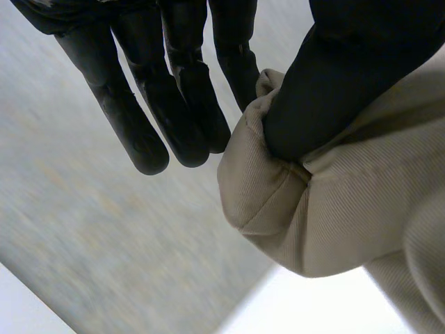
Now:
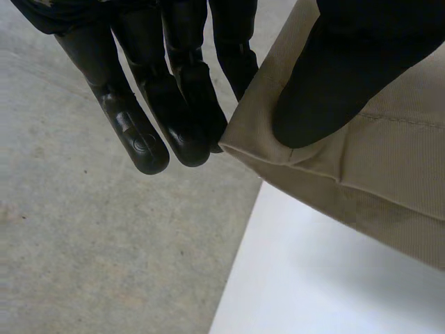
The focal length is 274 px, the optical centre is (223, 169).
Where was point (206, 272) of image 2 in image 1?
[235, 287]
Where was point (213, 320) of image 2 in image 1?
[228, 320]
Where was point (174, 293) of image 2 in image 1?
[211, 292]
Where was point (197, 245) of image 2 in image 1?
[236, 268]
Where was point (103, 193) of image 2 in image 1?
[193, 212]
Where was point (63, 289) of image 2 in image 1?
[149, 261]
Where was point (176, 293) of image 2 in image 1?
[212, 293]
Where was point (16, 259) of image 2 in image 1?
[131, 232]
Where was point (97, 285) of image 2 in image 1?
[169, 267]
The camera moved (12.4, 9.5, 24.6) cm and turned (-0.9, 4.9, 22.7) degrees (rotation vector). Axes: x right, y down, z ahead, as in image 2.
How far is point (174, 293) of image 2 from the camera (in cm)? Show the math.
In image 1: (211, 292)
Lens distortion: small
With the camera's turn undone = (211, 292) rotated by (0.9, -4.9, -22.7) degrees = (236, 287)
Parallax in x = 236 − 174 = 62 px
Pixels from centre = 236 − 223 = 13 px
Depth = (focal length × move right − pixels from centre × move ahead) ÷ parallax = (274 × 12.4 − 13 × 24.6) ÷ 62 = (3397.6 − 319.8) ÷ 62 = 3077.8 ÷ 62 = 49.6 cm
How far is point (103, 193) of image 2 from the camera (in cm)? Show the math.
In image 1: (193, 212)
Lens distortion: small
With the camera's turn undone = (193, 212) rotated by (0.9, -4.9, -22.7) degrees = (188, 221)
Parallax in x = 188 − 103 = 85 px
Pixels from centre = 188 − 223 = -35 px
Depth = (focal length × move right − pixels from centre × move ahead) ÷ parallax = (274 × 12.4 − (-35) × 24.6) ÷ 85 = (3397.6 − (-861)) ÷ 85 = 4258.6 ÷ 85 = 50.1 cm
